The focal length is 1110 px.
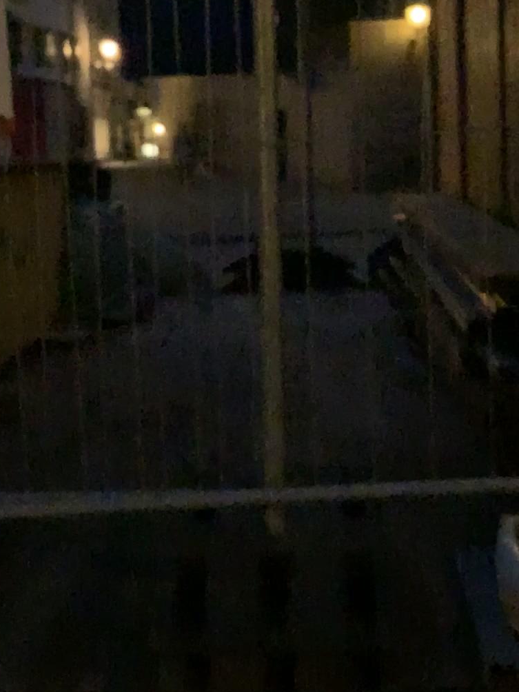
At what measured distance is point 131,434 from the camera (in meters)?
3.40

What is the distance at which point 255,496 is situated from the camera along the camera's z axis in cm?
194

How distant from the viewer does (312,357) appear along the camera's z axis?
13.7ft

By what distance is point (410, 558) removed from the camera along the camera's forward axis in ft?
7.77

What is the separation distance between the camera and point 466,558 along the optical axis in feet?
7.19

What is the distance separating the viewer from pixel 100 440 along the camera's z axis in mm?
3385
